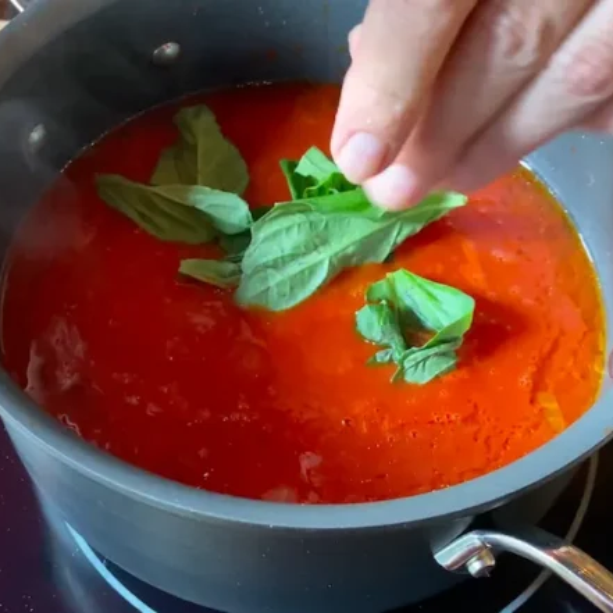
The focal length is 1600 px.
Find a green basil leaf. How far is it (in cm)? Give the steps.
Location: (324, 246)
Endpoints: (238, 288), (466, 199)
Apparent size = sqrt((466 - 238)**2 + (288 - 199)**2) = 245 px
Actual size ~ 8.5 cm
Distance from the camera = focal length * actual size / apparent size = 1600 * 8.5 / 245 = 55.5 cm
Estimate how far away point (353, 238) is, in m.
0.561
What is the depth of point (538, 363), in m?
0.551
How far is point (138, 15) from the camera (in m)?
0.587
